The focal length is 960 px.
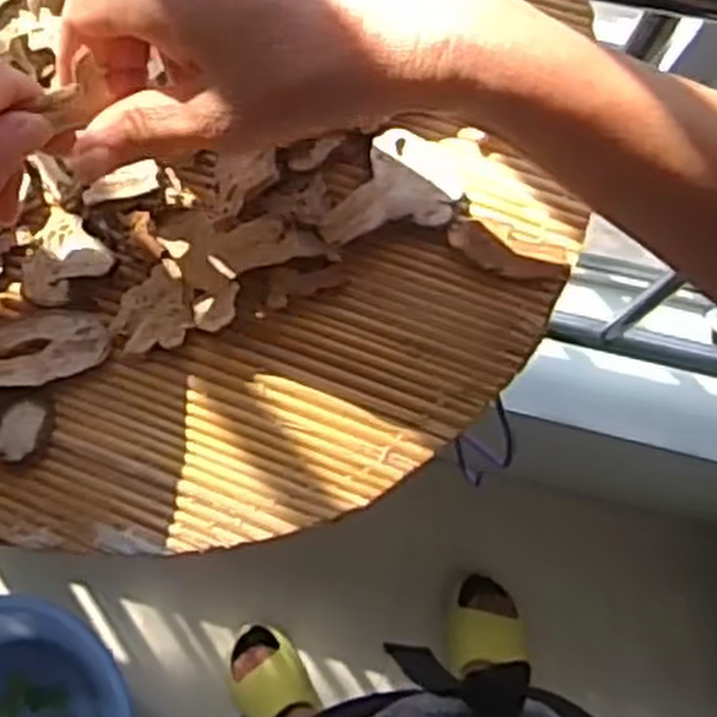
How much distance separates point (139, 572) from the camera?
153.4 cm

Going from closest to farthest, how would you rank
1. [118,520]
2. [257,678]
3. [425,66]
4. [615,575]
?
1. [425,66]
2. [118,520]
3. [257,678]
4. [615,575]

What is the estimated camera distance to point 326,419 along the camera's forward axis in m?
0.347

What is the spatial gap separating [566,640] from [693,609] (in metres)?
0.284

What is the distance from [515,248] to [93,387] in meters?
0.164

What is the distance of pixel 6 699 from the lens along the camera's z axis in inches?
57.98

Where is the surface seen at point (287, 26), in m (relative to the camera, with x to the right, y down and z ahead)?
(-0.020, -0.091, 0.255)

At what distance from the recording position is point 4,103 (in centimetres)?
28.8

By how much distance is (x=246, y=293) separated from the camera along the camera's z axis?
355 millimetres

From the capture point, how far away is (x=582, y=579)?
207.7cm

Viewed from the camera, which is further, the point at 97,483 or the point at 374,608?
the point at 374,608

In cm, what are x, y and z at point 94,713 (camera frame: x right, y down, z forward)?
(-40.8, 54.1, 148.5)

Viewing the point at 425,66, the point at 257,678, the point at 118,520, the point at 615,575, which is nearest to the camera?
the point at 425,66

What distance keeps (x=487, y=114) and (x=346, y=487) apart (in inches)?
5.50

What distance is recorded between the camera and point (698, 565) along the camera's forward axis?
1914 mm

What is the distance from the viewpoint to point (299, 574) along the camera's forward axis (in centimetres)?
156.2

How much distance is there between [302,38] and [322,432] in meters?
0.145

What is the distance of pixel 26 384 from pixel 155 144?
0.357 feet

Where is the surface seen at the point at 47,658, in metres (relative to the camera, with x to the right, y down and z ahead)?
(-0.488, 0.465, 1.492)

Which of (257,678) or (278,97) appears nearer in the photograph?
(278,97)

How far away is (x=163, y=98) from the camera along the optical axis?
0.289 meters

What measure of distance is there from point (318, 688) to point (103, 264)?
4.064ft

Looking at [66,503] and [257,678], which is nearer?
[66,503]
